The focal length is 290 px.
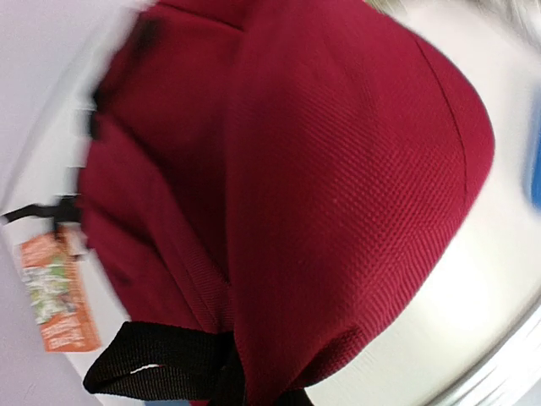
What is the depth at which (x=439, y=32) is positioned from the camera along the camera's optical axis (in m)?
0.268

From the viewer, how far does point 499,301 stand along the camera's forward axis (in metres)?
0.234

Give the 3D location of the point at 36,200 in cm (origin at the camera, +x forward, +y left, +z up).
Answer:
(43.0, 43.0, -0.4)

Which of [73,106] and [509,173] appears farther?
[73,106]

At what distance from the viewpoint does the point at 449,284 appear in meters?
0.253

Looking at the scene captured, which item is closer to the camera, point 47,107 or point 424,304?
point 424,304

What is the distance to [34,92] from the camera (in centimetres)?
38.8

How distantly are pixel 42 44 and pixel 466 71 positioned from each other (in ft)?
2.041

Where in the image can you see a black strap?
[152,372]

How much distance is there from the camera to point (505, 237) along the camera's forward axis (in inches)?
9.37

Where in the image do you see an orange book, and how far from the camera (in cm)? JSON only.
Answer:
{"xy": [59, 288], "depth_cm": 36.6}

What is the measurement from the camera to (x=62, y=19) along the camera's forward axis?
1.081 ft

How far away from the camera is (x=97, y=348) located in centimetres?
34.9

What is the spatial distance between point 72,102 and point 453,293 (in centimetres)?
63.3

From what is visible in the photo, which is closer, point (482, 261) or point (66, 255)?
point (482, 261)

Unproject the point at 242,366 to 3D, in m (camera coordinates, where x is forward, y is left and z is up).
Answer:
(0.071, 0.006, -0.047)

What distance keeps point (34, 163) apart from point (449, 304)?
705mm

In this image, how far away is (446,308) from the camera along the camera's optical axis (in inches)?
9.91

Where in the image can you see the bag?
[338,169]

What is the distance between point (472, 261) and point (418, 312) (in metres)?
0.081
